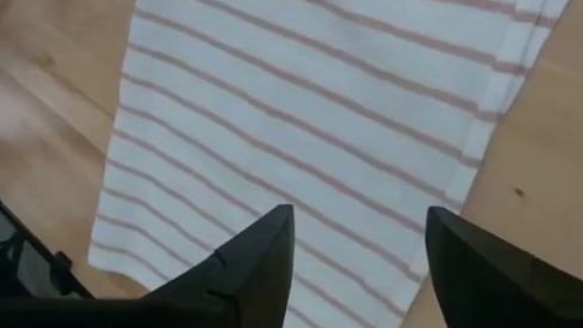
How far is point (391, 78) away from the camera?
11.01 inches

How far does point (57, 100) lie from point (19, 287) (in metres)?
2.301

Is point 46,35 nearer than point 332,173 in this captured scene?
No

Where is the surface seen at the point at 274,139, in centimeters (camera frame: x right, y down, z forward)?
(-1.4, -2.1, 33.9)

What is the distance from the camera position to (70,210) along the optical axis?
0.507m

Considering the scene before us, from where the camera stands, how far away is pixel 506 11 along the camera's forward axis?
0.235m

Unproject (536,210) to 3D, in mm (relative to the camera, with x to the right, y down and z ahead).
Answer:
(164, 32, 246)

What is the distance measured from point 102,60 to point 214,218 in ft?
0.701

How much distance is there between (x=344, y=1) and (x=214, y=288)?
0.271 m

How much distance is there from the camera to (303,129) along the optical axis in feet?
1.060

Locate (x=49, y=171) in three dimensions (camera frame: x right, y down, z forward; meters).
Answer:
(-0.304, 0.009, 0.515)

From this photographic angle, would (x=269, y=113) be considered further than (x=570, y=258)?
Yes

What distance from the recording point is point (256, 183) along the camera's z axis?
356 millimetres

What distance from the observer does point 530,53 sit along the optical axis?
0.232 m

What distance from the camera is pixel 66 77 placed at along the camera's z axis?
468mm

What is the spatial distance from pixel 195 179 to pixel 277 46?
15.7 centimetres

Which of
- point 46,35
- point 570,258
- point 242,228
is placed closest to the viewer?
point 570,258

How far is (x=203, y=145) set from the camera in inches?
14.97

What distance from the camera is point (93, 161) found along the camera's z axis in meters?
0.468

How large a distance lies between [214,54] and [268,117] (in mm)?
79

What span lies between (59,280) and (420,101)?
51.0 cm

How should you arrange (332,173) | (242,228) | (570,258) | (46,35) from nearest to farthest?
(570,258), (332,173), (242,228), (46,35)

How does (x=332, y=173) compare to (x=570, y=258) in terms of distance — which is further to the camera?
(x=332, y=173)
